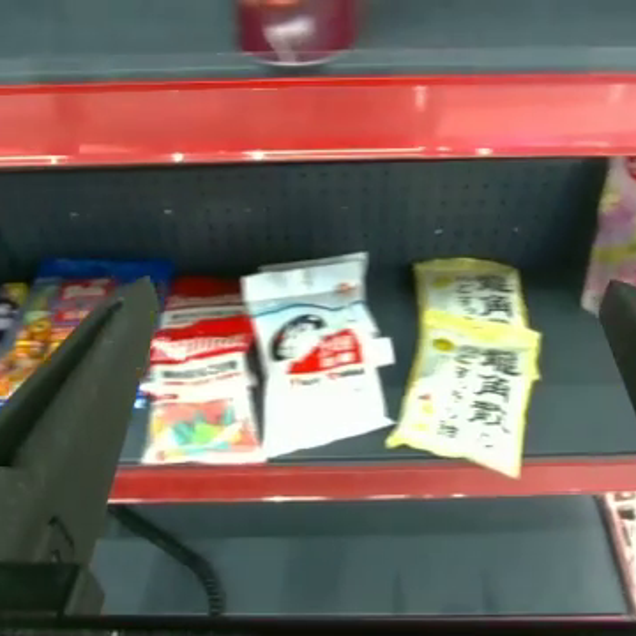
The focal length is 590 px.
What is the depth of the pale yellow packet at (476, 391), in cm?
61.9
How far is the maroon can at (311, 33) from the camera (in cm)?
29.8
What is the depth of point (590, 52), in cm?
28.6
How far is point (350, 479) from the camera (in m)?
0.606
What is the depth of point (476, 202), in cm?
71.7
